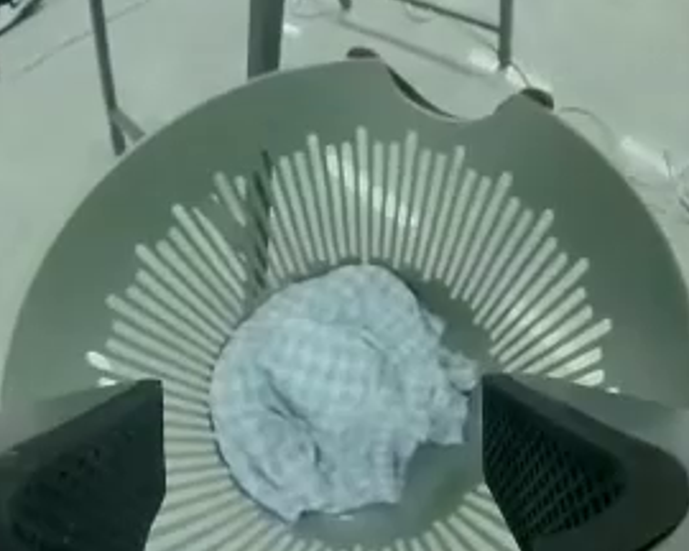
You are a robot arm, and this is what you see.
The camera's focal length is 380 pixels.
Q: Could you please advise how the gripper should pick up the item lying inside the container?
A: Pinch a raised fold and lift gently.
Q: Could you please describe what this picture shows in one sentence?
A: A robot's two dark gripper fingers are positioned over a round, slotted basket with a crumpled, light blue checkered cloth at the bottom.
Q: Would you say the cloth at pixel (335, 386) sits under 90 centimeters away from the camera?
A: Yes
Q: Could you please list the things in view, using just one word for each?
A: Cloth, basket, gripper, floor, legs, cables
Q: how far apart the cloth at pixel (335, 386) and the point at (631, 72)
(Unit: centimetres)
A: 85 centimeters
